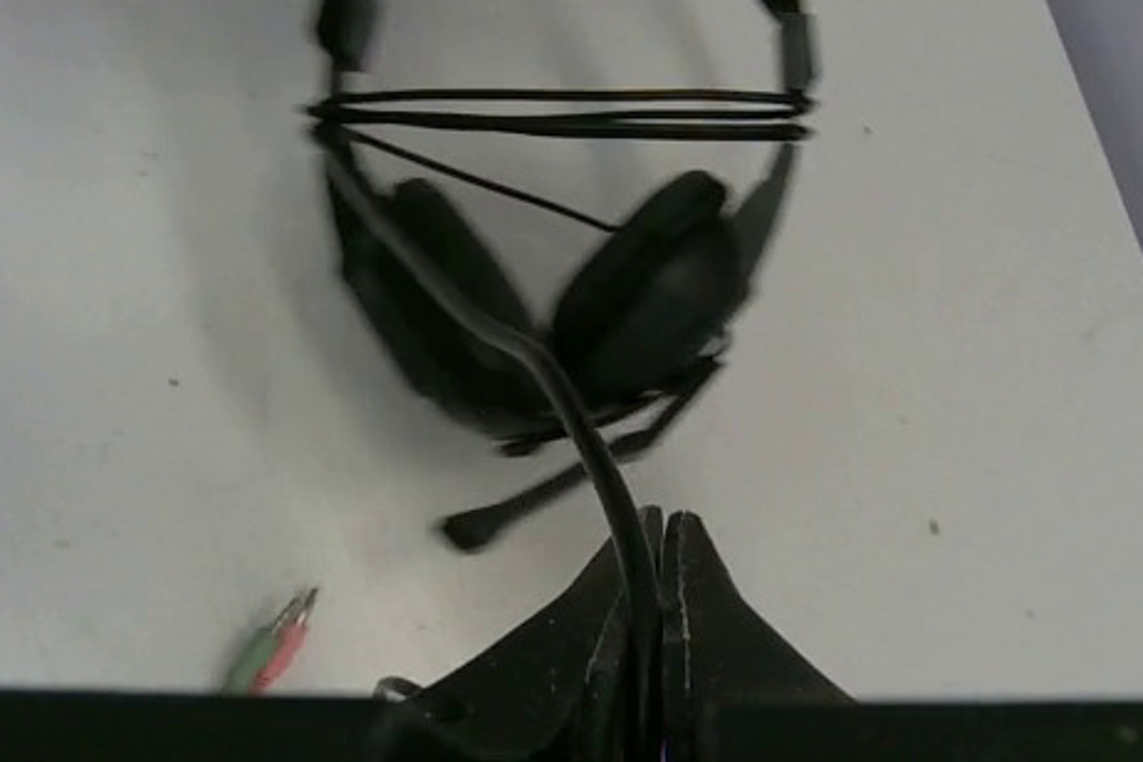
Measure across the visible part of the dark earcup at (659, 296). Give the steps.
True size: about 4.3 cm
Edges: (604, 243), (708, 342)
Size in pixels = sqrt((708 - 604)^2 + (342 - 243)^2) = 144 px
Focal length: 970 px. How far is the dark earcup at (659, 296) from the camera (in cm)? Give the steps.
Depth = focal length * true size / size in pixels = 970 * 4.3 / 144 = 29.0 cm
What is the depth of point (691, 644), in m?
0.09
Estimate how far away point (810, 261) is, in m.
0.48
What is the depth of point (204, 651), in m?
0.34
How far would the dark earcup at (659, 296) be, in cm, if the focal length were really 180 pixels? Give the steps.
Depth = focal length * true size / size in pixels = 180 * 4.3 / 144 = 5.4 cm
